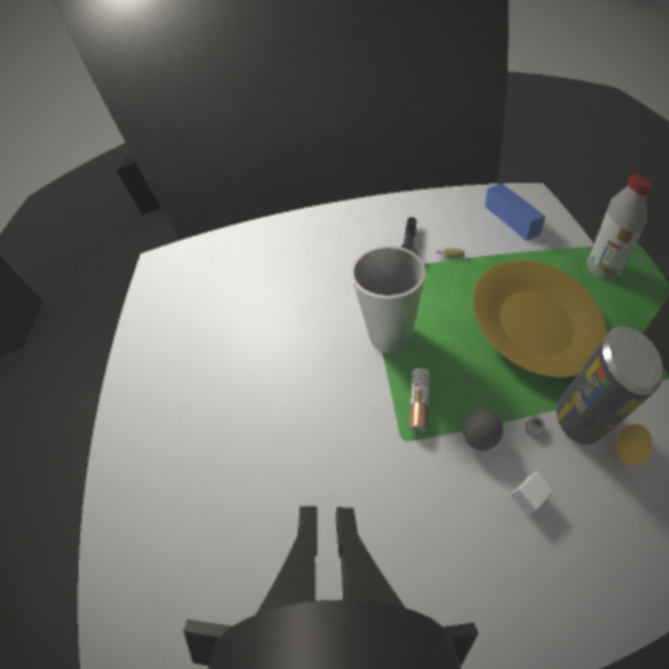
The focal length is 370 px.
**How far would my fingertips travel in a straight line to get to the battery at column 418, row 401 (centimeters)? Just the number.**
20.8

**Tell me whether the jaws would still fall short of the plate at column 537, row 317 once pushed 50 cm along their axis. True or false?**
False.

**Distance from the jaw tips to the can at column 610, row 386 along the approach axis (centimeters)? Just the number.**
6.8

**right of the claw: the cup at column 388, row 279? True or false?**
True.

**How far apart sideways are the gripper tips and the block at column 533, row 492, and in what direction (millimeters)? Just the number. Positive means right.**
+189

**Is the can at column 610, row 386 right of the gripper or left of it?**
right

